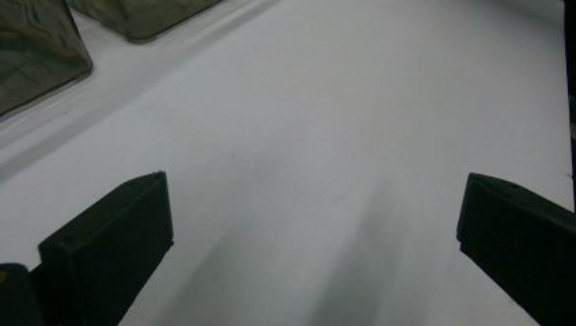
Camera-to-point at (319, 26) range (centimeters)? Answer in JSON.
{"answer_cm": 23.0}

Work out whether the point at (537, 215) or the point at (207, 253) is the more distant one. Answer in JSON.
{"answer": "point at (207, 253)"}

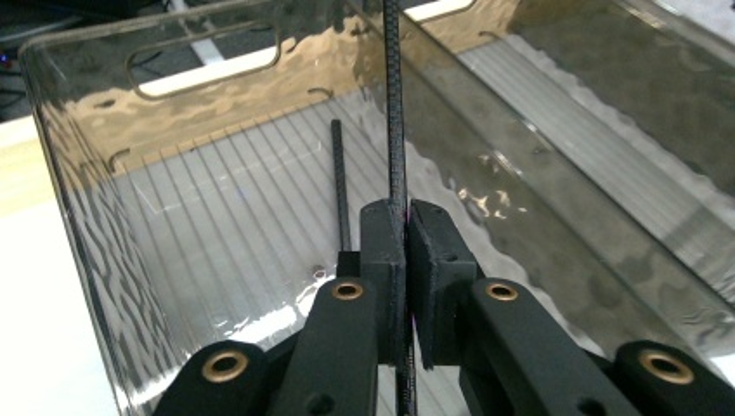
Camera-to-point at (668, 71) range (centimeters)? Answer in JSON.
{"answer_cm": 25.5}

Work out whether the point at (44, 214) or the point at (640, 245) is the more distant one. Answer in JSON.
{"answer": "point at (44, 214)"}

